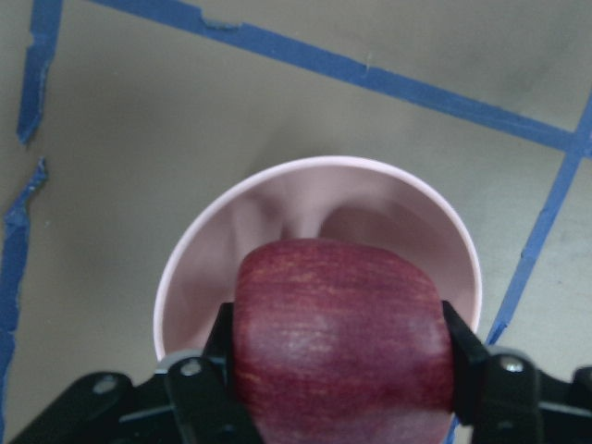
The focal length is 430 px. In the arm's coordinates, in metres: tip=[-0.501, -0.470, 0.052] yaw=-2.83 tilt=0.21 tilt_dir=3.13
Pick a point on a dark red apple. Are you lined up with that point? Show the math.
Dark red apple: at (344, 351)
Where the gripper would land: (334, 325)
Offset right in the picture ≈ -0.006 m (measured parallel to the ground, though from here the point appears right of the landing spot)
Offset up in the picture ≈ 0.011 m (measured parallel to the ground, though from here the point appears below the landing spot)
Picture right, in the arm's axes = (cos(yaw), sin(yaw)) = (cos(-2.83), sin(-2.83)) = (-0.952, -0.307)
Picture up, in the arm's axes = (-sin(yaw), cos(yaw)) = (0.307, -0.952)
Move = offset right × picture right + offset up × picture up = -0.006 × (-0.952, -0.307) + 0.011 × (0.307, -0.952) = (0.009, -0.009) m
Target = tip + move = (-0.501, -0.470) + (0.009, -0.009) = (-0.492, -0.479) m
Length of the move = √(0.009² + (-0.009)²) = 0.013 m
Lined up (within 0.02 m)? 0.013 < 0.02, so yes
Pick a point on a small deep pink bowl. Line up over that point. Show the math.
Small deep pink bowl: at (354, 199)
Where the gripper would land: (334, 325)
Offset right in the picture ≈ 0.022 m
Offset up in the picture ≈ 0.036 m
Picture right, in the arm's axes = (cos(yaw), sin(yaw)) = (cos(-2.83), sin(-2.83)) = (-0.952, -0.307)
Picture up, in the arm's axes = (-sin(yaw), cos(yaw)) = (0.307, -0.952)
Move = offset right × picture right + offset up × picture up = 0.022 × (-0.952, -0.307) + 0.036 × (0.307, -0.952) = (-0.010, -0.041) m
Target = tip + move = (-0.501, -0.470) + (-0.010, -0.041) = (-0.511, -0.511) m
Length of the move = √((-0.010)² + (-0.041)²) = 0.042 m
Already lined up (within 0.02 m)? 0.042 ≥ 0.02, so no
